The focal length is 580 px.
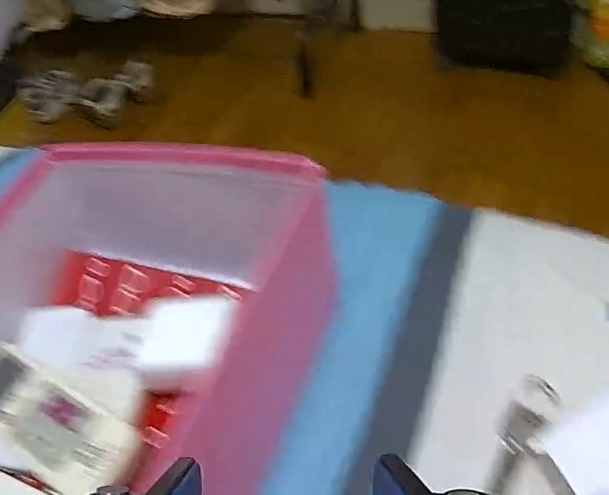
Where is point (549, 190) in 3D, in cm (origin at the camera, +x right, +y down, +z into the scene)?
(48.9, -12.7, 111.4)

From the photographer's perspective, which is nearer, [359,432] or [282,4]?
[359,432]

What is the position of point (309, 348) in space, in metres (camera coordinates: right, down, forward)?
(0.003, 0.058, 0.336)

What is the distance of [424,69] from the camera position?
4.796 ft

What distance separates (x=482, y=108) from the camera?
1.321 metres

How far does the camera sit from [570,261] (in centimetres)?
39.7

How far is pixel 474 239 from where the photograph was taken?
422mm

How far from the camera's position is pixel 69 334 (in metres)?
0.366

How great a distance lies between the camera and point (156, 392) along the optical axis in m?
0.326

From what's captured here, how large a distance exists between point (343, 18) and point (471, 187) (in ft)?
2.570

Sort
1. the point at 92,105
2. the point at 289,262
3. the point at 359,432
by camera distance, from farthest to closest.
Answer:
1. the point at 92,105
2. the point at 359,432
3. the point at 289,262

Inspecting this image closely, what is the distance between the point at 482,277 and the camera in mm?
393

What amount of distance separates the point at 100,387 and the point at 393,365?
17.4cm

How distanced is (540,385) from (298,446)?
148 millimetres

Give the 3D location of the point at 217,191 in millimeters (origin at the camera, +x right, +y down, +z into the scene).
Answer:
(-53, -35, 359)

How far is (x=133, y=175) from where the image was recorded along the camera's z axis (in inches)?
14.78

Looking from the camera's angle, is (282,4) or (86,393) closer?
(86,393)

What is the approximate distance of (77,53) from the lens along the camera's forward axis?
174.7 cm

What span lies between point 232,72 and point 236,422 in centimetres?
140.8

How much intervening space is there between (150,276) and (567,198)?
943mm

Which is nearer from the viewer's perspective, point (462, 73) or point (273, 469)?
point (273, 469)

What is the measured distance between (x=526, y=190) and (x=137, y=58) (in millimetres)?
1170

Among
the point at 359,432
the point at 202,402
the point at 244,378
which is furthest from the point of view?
the point at 359,432
